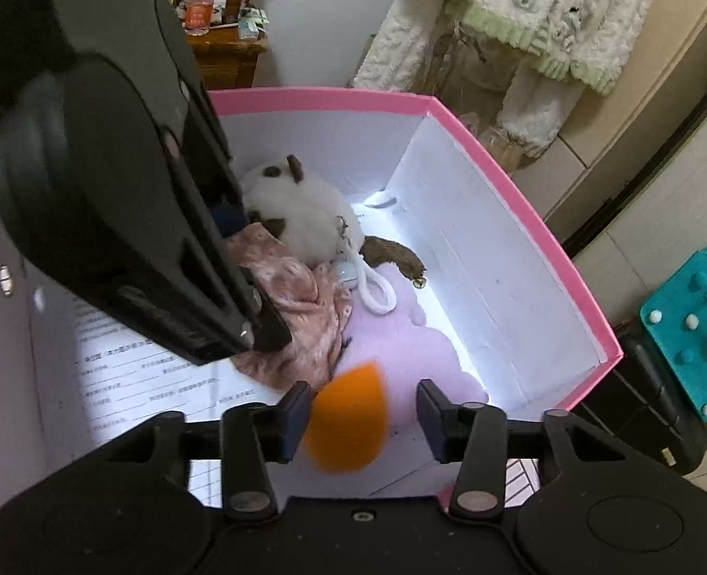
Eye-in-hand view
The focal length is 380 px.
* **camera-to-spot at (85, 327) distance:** 0.189 m
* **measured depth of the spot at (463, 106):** 1.092 m
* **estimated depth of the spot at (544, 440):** 0.076 m
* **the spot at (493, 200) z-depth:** 0.221 m
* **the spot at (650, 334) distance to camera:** 0.576 m
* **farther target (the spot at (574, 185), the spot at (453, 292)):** the spot at (574, 185)
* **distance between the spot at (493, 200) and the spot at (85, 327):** 0.259 m
